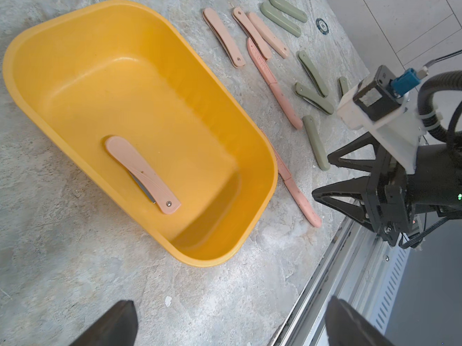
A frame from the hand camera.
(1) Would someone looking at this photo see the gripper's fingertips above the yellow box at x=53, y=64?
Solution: No.
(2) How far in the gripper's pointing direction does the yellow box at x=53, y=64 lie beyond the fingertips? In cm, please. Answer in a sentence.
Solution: Only counting the approach direction, the yellow box at x=53, y=64 is forward of the fingertip plane by 17.0cm.
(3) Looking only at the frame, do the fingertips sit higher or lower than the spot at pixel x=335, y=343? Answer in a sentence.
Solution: In the frame, the fingertips appear higher than the spot at pixel x=335, y=343.
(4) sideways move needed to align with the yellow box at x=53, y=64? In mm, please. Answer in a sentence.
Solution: The off-center distance of the yellow box at x=53, y=64 from the gripper centerline is 164mm to the left.
